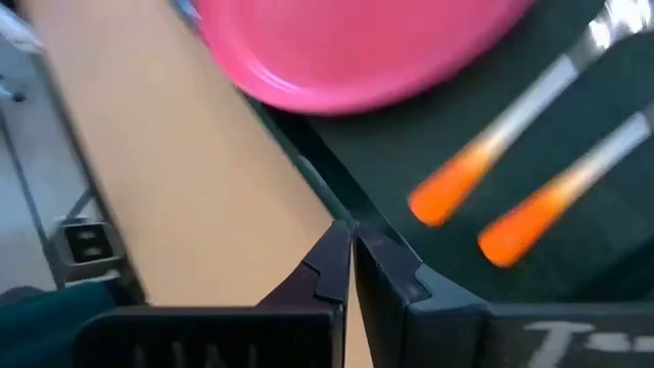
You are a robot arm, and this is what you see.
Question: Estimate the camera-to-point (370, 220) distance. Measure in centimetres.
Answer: 21.8

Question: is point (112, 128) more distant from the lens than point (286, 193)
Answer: yes

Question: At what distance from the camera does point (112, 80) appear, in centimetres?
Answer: 37.9

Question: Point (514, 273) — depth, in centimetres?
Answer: 18.4

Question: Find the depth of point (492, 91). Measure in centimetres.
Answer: 19.0

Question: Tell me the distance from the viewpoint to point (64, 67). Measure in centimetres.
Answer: 43.4

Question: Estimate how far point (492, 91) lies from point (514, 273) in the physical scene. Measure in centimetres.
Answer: 10.4

